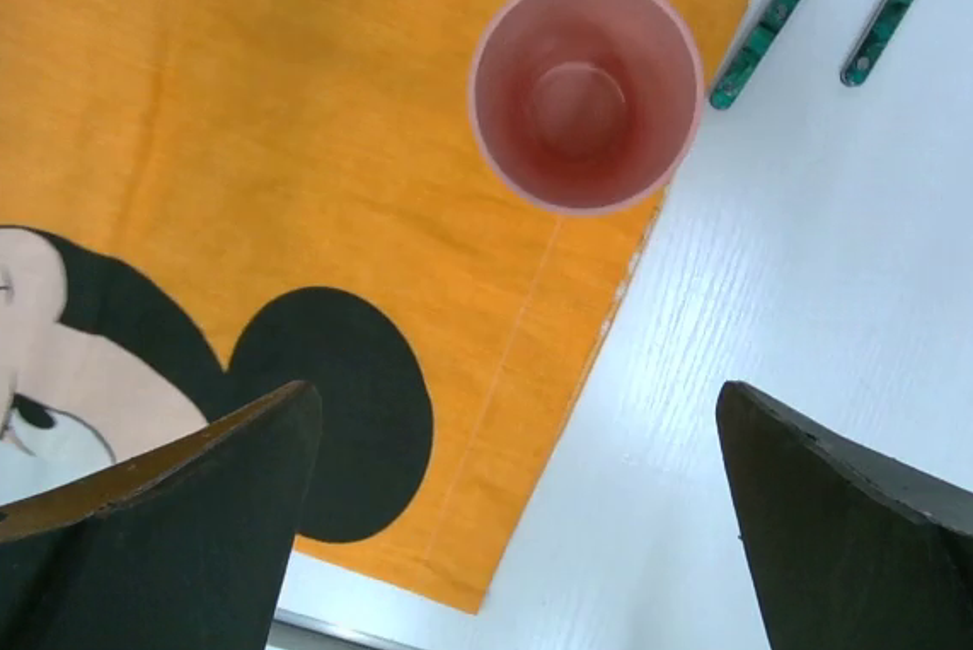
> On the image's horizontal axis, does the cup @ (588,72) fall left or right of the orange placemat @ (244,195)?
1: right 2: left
1
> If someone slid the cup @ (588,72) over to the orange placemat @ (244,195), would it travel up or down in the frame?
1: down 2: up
1
